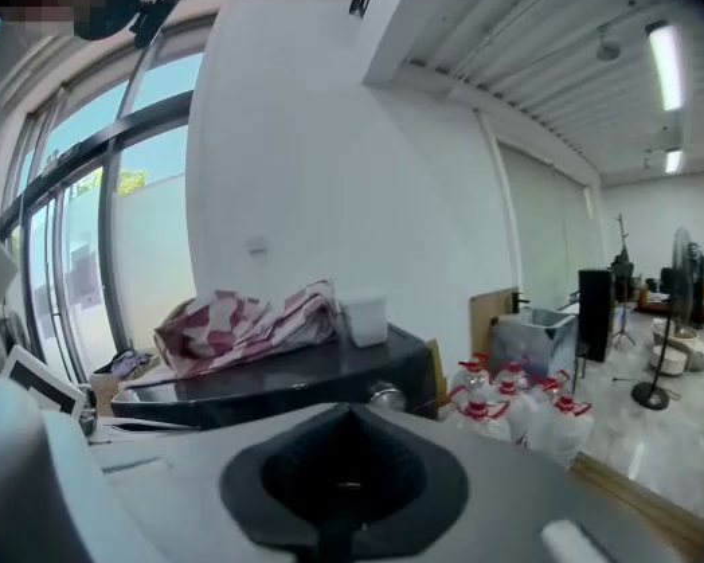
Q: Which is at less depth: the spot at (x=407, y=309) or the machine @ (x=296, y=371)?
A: machine @ (x=296, y=371)
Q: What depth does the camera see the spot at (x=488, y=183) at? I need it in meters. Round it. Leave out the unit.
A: 1.40
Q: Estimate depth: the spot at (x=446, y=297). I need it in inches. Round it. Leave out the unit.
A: 49
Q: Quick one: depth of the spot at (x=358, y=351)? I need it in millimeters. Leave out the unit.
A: 324
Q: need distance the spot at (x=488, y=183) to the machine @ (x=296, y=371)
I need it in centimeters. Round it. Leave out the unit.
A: 187
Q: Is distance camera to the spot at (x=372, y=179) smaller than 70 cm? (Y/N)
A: N
